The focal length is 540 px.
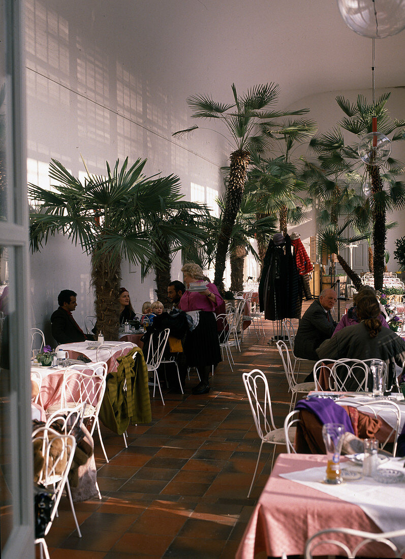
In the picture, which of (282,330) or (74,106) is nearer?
(74,106)

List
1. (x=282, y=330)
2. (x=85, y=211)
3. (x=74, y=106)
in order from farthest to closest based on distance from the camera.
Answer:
1. (x=282, y=330)
2. (x=74, y=106)
3. (x=85, y=211)

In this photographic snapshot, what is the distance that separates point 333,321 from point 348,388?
159 centimetres

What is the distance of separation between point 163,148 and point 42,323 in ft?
16.9

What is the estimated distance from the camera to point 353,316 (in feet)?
16.5

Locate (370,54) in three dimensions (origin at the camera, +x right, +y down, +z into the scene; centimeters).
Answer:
(463, -619, 1496)

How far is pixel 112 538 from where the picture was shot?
276cm

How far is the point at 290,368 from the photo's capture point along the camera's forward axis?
4.57 m

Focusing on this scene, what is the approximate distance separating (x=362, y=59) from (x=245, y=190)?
635 centimetres

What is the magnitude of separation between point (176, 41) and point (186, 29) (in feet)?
0.92

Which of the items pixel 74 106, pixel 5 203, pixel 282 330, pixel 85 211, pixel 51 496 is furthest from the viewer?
pixel 282 330

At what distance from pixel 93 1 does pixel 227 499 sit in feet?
21.8

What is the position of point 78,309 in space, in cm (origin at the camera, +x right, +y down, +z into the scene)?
(-168, 40, 732)

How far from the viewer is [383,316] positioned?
548cm

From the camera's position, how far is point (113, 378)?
4.20 m

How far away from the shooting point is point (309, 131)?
959 centimetres

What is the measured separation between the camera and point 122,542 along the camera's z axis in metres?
2.71

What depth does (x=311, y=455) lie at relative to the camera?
2.21 meters

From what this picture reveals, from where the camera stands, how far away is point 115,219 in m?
5.46

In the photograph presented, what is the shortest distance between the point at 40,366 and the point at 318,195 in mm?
14762

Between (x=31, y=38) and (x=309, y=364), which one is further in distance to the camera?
(x=309, y=364)

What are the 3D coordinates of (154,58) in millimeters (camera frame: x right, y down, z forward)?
(-844, -3858, 9492)

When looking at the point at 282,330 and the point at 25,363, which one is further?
the point at 282,330
